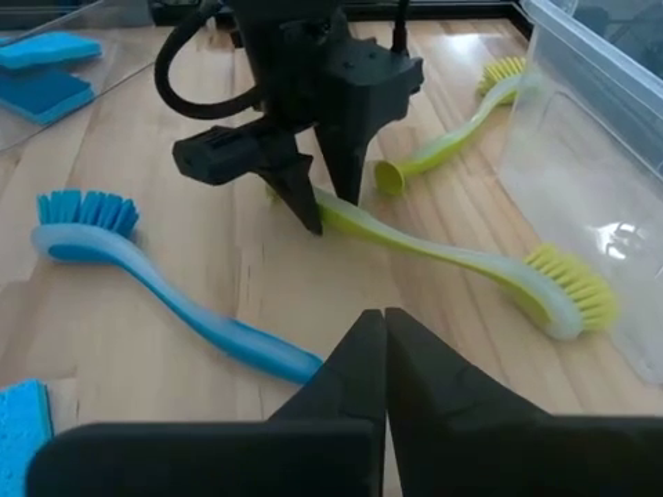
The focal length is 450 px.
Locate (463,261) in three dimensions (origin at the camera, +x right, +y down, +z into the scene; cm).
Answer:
(9.1, 0.9, 30.7)

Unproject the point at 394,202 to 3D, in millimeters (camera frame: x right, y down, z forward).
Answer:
(52, -38, 370)

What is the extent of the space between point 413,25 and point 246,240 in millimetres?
442

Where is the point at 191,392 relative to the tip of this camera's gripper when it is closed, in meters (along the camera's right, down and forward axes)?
(-0.093, 0.064, 0.148)

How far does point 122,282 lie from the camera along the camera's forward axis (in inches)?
12.14

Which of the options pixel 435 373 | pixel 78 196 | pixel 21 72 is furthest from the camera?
pixel 21 72

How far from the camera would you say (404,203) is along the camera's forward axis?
0.37 m

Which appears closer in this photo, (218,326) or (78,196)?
(218,326)

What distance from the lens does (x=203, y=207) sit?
36.0 cm

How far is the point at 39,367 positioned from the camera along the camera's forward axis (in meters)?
0.27

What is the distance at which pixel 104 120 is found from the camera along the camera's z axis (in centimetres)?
43.8

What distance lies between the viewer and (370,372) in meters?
0.07

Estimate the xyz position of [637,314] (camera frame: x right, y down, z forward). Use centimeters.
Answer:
(19.1, 4.1, 27.3)

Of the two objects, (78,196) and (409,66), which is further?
(78,196)

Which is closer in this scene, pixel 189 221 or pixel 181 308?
pixel 181 308

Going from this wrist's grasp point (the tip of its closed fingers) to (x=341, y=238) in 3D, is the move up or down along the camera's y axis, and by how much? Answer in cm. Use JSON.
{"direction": "up", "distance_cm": 2.7}

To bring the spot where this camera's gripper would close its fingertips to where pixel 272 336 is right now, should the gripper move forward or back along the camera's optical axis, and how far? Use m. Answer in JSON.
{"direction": "forward", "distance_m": 0.152}

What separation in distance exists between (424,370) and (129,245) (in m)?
0.28

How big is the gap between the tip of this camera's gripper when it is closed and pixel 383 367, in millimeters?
36

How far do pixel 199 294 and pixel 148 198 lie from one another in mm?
113

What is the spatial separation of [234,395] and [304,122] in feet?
0.57

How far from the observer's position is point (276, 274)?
31.7 centimetres

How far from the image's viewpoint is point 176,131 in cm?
42.9

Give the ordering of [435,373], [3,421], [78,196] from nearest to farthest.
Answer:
[435,373]
[3,421]
[78,196]

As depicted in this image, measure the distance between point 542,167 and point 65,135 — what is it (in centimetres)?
42.0

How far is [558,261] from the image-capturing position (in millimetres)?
295

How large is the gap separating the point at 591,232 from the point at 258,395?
0.792ft
